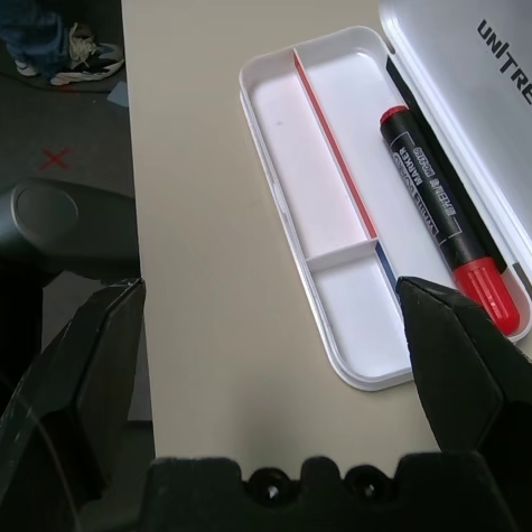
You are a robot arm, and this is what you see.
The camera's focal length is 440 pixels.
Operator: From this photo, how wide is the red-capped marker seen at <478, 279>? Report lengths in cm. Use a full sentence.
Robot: The physical width of the red-capped marker seen at <478, 279> comes out to 1.6 cm.
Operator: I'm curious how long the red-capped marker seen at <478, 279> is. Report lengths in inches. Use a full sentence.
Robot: A ruler laid along the red-capped marker seen at <478, 279> would read about 4.8 in.
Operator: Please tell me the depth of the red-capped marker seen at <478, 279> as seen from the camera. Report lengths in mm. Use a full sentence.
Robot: The red-capped marker seen at <478, 279> has a depth from the camera of 188 mm.
